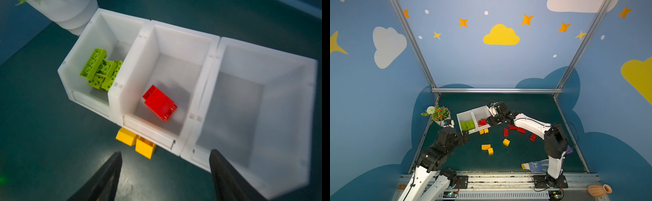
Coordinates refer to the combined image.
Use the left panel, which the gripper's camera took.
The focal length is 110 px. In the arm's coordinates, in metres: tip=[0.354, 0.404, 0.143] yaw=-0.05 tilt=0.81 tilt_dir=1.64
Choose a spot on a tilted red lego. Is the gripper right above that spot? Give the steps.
Tilted red lego: at (159, 102)
Where the gripper would land: (167, 146)
Gap right in the picture ≈ -0.012 m
Gap up in the picture ≈ 0.068 m
Picture right, in the arm's axes = (cos(yaw), sin(yaw)) = (cos(-0.05), sin(-0.05)) = (0.999, -0.050)
Picture up, in the arm's axes = (-sin(yaw), cos(yaw)) = (0.050, 0.999)
Move = gap right × picture right + gap up × picture up = -0.012 × (0.999, -0.050) + 0.068 × (0.050, 0.999) = (-0.009, 0.069) m
Target = tip + move = (0.354, 0.404) + (-0.009, 0.069) = (0.345, 0.473) m
Length of the move = √((-0.009)² + 0.069²) = 0.070 m
Lined up (within 0.02 m)? 0.070 ≥ 0.02, so no
